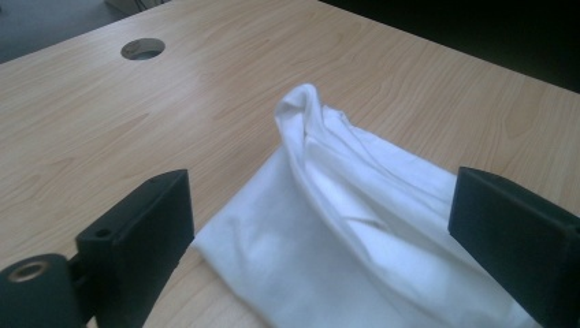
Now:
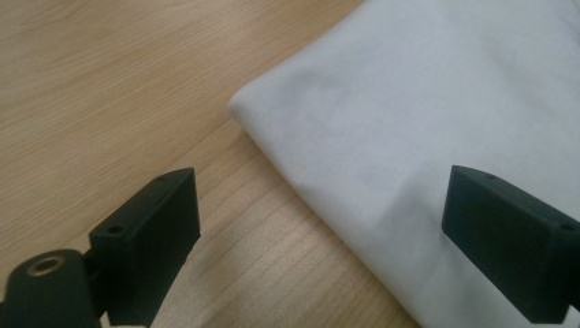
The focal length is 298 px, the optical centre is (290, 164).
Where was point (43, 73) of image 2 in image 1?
[6, 258]
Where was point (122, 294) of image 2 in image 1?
on the gripper
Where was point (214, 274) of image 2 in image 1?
out of view
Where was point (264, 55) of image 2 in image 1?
[199, 223]
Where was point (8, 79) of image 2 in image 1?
out of view
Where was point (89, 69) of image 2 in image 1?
[51, 249]
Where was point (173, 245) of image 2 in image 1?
on the gripper
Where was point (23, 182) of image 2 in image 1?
out of view
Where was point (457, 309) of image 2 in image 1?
out of view
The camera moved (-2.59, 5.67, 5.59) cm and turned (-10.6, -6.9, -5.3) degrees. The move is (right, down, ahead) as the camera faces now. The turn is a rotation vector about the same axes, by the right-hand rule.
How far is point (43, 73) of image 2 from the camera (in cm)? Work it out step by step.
Same point in image 1: (6, 258)
Lens distortion: small
Corrected for the turn = (6, 258) rotated by (10.6, 6.9, 5.3) degrees = (71, 173)
Disparity in y = 173 - 73 = 100 px
Pixels from centre = 173 - 164 = 9 px
Depth = (focal length * move down - pixels from centre * move ahead) / disparity = (298 * 5.67 - 9 * 5.59) / 100 = (1689.66 - 50.31) / 100 = 1639.35 / 100 = 16.4 cm
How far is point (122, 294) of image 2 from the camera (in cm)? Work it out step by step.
Same point in image 1: it moves with the camera, so can't triangulate
Depth ≈ 6.1 cm
